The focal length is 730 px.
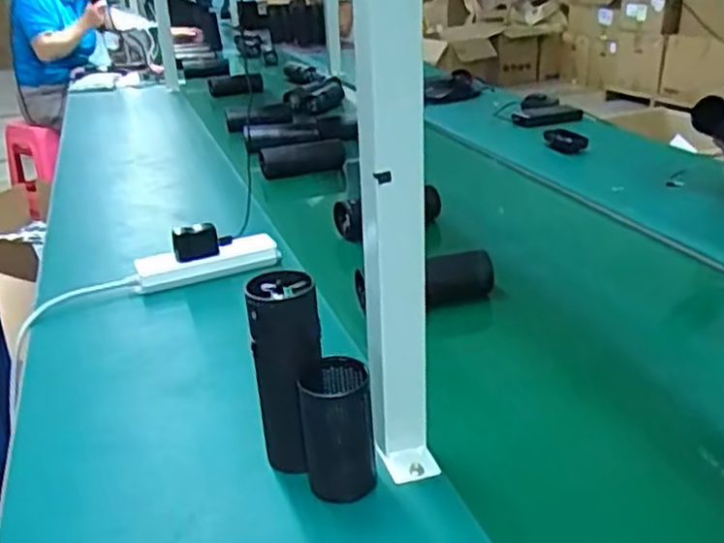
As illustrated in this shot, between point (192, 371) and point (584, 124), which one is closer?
point (192, 371)

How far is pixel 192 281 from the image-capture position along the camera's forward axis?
0.952 metres

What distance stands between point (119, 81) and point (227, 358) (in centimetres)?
179.5

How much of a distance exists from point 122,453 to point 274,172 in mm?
845

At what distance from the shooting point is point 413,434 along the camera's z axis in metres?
0.615

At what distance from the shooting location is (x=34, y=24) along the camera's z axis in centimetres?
255.6

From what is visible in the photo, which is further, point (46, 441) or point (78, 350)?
point (78, 350)

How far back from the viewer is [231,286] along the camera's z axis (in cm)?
96.3

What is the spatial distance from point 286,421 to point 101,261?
63.4cm

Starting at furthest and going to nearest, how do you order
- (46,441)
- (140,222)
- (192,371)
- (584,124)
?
1. (584,124)
2. (140,222)
3. (192,371)
4. (46,441)

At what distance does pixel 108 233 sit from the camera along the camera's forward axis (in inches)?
45.89

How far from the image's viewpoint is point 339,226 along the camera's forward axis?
1115 millimetres

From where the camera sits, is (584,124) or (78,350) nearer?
(78,350)

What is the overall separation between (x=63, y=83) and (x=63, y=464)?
2303 mm

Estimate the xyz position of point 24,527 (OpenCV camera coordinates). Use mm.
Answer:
(-262, 199, 572)

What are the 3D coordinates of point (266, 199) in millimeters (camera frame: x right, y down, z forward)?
(-185, -139, 1419)

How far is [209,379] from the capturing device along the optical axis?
74.4 centimetres

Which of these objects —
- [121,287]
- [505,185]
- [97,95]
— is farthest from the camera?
[97,95]

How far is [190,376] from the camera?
75.1cm

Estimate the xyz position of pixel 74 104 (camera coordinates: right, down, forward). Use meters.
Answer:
(-0.903, -0.525, 2.306)

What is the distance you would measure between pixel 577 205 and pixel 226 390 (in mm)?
756

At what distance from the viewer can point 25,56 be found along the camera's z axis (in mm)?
2580

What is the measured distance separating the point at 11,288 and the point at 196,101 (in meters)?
0.797
